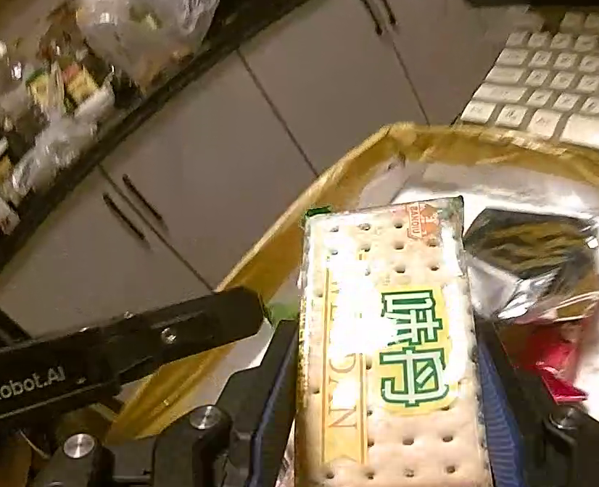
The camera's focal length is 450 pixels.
1. Which one is less deep in the scene, point (398, 451) or point (203, 96)?
point (398, 451)
2. So how far is point (93, 174) from point (341, 417)? Round it.
86 centimetres
3. What depth would a depth sensor at the camera report for point (93, 174)? Round it.
83 centimetres
4. Camera-to-point (341, 417) range? Round it.
10 centimetres
5. Depth ordering question: point (411, 65) in front of point (237, 447) relative to the camera? (Y/N)
N
